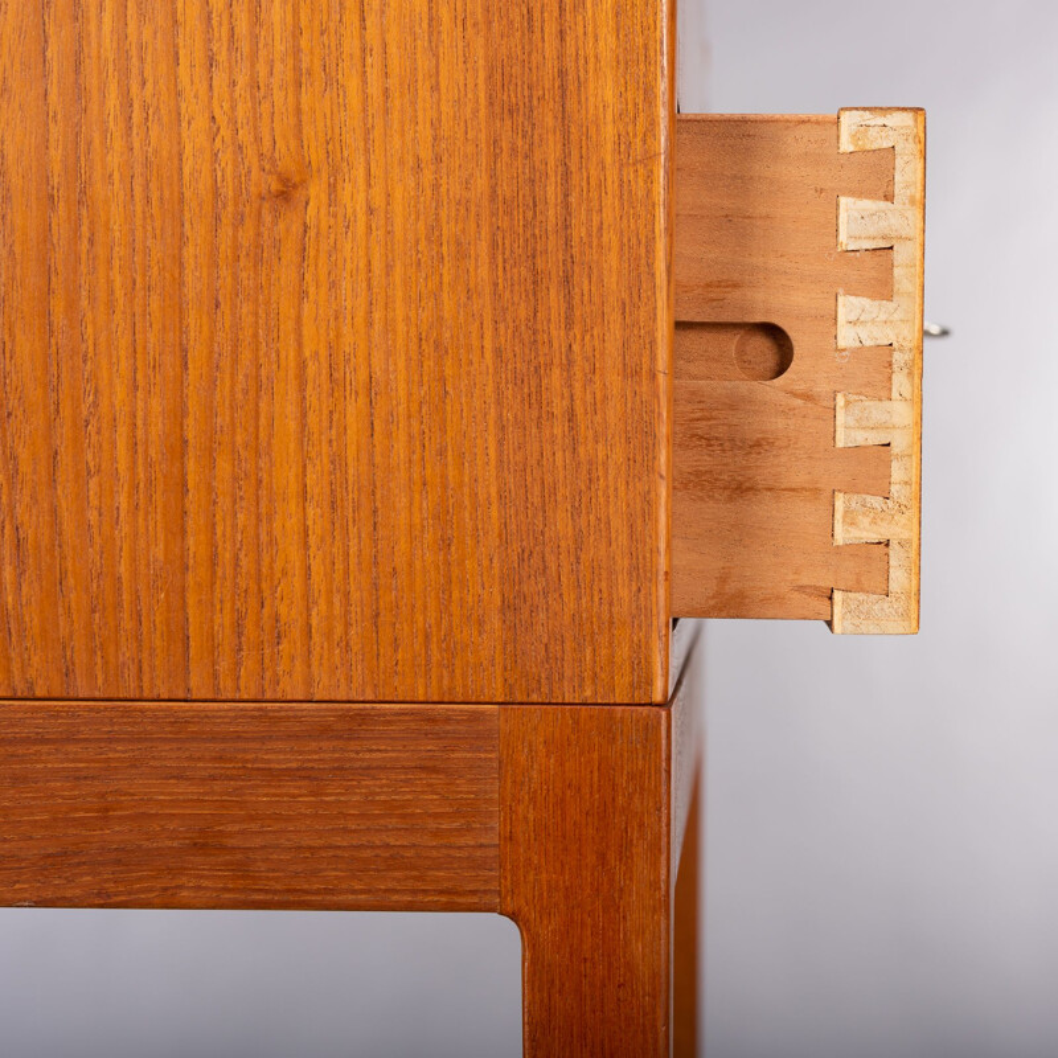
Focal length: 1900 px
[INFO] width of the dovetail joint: 0.02 m.
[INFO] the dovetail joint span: 0.12 m.
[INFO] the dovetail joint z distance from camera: 0.45 m.
